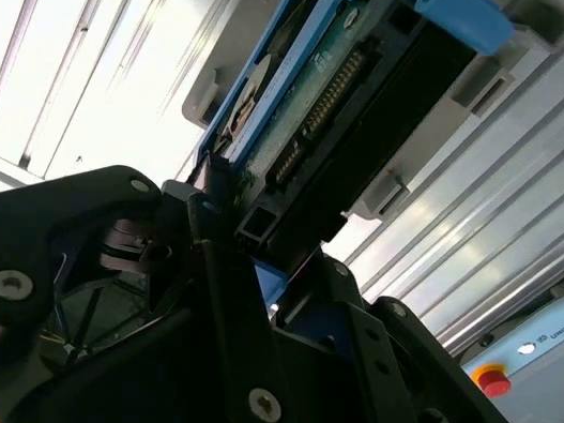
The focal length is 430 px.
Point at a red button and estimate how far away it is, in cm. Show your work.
Location: (494, 382)
Edge pixels: (486, 372), (502, 394)
Span in pixels = √((502 - 486)² + (394 - 372)²) = 27 px
Actual span ≈ 2.9 cm
Distance = focal length · actual span / span in pixels = 430 · 2.9 / 27 = 46.2 cm
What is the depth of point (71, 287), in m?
0.10
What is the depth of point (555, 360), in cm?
46.4
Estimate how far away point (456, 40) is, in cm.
9.1
